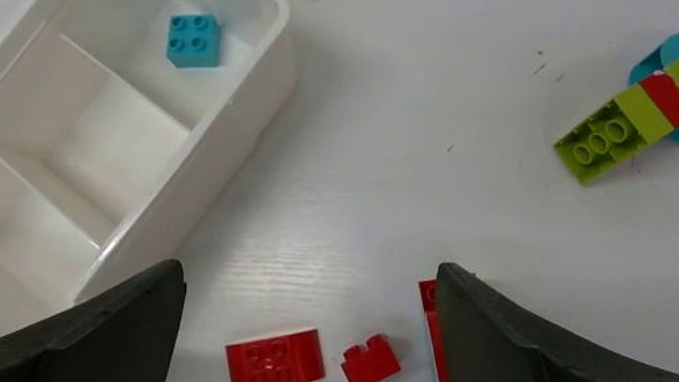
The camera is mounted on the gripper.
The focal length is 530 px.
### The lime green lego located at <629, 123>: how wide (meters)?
0.032 m

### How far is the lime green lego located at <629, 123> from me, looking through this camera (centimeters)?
28.4 cm

